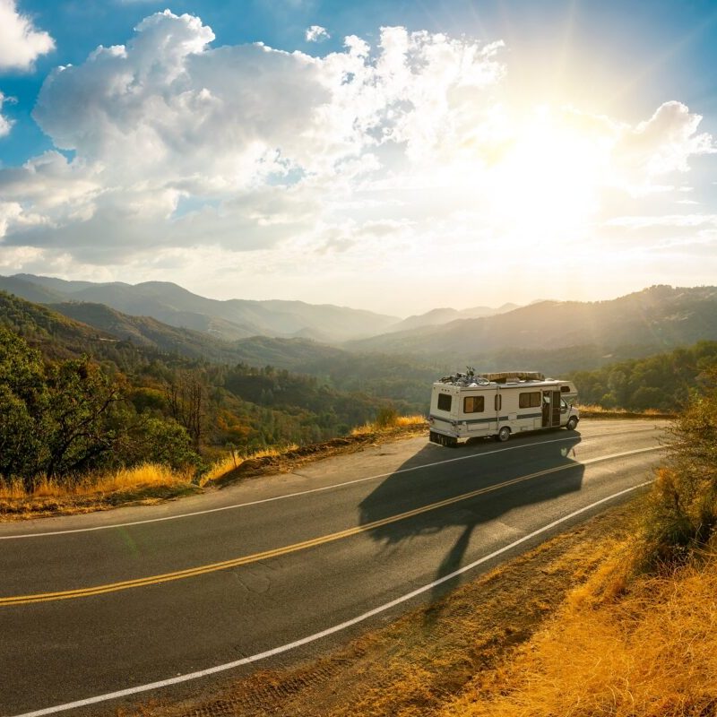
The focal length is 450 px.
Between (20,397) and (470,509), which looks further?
(20,397)

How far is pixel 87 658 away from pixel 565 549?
10174mm

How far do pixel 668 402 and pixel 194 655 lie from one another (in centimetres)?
8314

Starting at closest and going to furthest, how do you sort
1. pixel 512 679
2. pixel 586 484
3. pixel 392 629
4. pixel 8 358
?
pixel 512 679 → pixel 392 629 → pixel 586 484 → pixel 8 358

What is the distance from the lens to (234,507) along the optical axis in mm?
13141

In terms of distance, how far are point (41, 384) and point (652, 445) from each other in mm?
32050

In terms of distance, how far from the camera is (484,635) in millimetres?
7648

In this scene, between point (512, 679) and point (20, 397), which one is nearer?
point (512, 679)

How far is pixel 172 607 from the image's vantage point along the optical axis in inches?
313

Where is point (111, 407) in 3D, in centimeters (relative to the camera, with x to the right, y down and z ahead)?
(-1539, 304, 2789)

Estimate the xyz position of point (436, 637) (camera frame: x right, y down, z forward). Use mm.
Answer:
(1322, 4761, 7633)

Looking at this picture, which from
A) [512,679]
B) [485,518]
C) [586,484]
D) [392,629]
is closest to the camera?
[512,679]

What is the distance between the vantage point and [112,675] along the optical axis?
6320 mm

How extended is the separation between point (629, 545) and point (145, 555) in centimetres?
1034

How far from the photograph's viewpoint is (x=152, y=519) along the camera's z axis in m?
11.9

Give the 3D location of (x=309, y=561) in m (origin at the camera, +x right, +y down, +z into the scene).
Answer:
(-1.09, 4.54, 10.01)

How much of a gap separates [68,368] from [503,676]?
2512cm

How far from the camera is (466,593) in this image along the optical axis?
9094mm

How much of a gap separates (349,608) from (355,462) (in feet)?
34.6

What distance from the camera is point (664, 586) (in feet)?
24.7

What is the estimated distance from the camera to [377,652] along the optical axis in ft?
23.7

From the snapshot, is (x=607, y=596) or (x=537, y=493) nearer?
(x=607, y=596)

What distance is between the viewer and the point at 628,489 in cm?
1586
